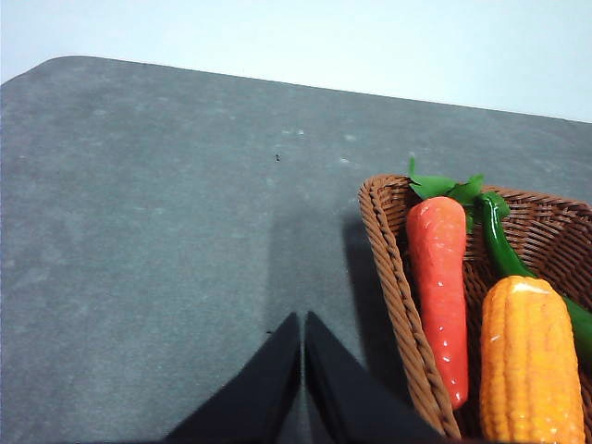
camera depth of the spot at x=215, y=425: 0.071 m
more distant of the spot at x=561, y=67 / the spot at x=129, y=281: The spot at x=561, y=67
depth of the spot at x=287, y=100: 0.649 m
